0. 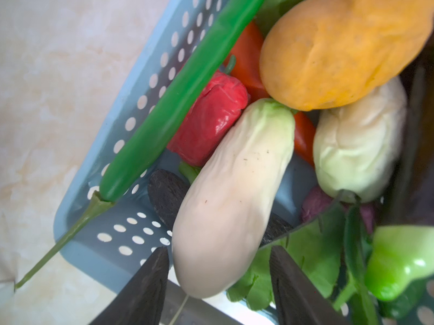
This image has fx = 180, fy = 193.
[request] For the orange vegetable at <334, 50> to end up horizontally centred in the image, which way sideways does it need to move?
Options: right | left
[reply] left
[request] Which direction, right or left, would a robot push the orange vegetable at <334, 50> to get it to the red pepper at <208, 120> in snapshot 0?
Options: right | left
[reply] left
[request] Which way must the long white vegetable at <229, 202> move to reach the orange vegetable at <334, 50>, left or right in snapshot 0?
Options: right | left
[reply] right
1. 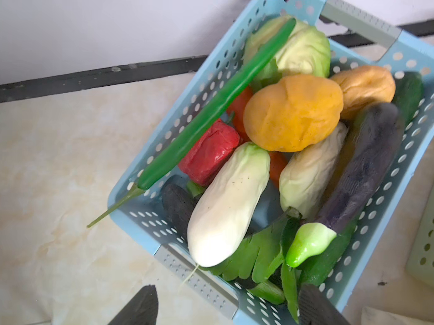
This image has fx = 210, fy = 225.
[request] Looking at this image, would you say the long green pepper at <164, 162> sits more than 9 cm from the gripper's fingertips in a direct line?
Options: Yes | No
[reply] Yes
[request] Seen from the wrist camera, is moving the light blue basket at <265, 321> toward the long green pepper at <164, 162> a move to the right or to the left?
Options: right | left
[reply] left
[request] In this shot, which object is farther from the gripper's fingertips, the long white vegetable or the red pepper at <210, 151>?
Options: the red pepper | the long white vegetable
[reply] the red pepper
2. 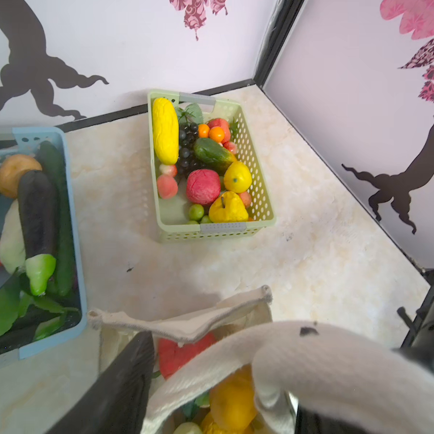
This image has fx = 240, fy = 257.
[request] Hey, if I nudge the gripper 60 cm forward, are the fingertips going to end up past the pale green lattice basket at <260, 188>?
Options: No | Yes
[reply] Yes
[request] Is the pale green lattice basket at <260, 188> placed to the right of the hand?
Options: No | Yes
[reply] Yes
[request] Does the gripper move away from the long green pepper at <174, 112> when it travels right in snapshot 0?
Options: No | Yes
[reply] Yes
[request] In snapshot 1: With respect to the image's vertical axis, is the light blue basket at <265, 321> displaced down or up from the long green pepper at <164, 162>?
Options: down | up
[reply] down
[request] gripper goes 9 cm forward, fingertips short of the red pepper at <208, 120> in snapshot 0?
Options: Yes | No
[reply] No
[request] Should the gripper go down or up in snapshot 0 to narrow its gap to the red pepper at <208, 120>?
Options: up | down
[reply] up
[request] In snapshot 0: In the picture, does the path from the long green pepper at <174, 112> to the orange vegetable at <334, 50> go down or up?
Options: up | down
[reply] up
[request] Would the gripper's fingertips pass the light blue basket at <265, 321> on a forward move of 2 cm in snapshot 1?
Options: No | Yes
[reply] No
